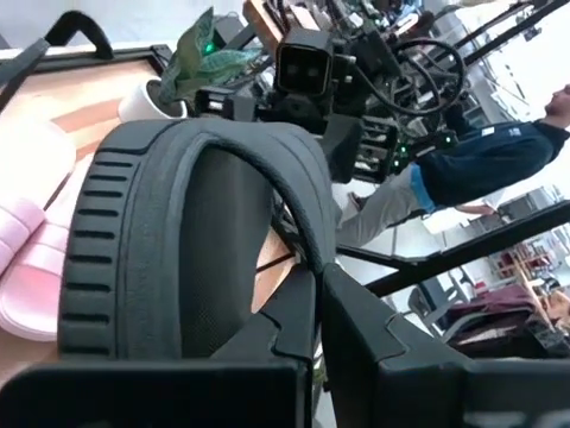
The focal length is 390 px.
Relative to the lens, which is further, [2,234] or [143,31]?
[143,31]

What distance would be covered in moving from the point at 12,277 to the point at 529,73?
497.3 cm

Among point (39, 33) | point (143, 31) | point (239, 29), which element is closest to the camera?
point (39, 33)

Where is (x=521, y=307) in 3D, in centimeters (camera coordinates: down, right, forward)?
(67.0, 170.5, 272.5)

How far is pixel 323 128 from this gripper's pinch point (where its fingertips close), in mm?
268

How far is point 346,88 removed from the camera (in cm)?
35.4

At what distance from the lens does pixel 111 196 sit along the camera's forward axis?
0.314 feet

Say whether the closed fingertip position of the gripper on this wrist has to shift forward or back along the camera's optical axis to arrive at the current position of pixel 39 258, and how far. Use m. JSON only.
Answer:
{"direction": "forward", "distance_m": 0.255}

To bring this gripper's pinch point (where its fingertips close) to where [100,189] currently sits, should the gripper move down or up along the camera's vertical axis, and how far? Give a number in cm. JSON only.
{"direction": "up", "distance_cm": 2.6}

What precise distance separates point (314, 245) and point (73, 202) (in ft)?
1.370

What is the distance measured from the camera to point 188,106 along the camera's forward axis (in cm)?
77.4

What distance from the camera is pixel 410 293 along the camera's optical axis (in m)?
3.172

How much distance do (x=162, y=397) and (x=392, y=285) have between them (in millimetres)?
919

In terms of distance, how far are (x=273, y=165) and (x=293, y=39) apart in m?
0.258

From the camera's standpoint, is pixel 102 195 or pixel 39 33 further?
pixel 39 33

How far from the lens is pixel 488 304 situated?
2.907 m

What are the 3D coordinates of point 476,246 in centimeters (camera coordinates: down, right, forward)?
(6.8, 40.0, 79.5)

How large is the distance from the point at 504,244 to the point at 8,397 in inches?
34.34

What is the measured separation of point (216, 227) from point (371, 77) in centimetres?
29.3

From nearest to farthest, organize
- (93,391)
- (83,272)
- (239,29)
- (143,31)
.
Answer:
(93,391) → (83,272) → (239,29) → (143,31)

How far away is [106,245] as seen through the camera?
9.0 centimetres

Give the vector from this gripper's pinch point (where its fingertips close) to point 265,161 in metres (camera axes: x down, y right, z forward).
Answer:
(-0.035, -0.017, 0.003)

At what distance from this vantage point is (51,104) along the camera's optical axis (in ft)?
1.886

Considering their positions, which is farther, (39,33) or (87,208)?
(39,33)

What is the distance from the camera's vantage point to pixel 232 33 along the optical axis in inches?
86.20

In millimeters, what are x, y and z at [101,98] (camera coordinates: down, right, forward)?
(-201, -319, 668)

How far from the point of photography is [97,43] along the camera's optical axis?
67.9 centimetres
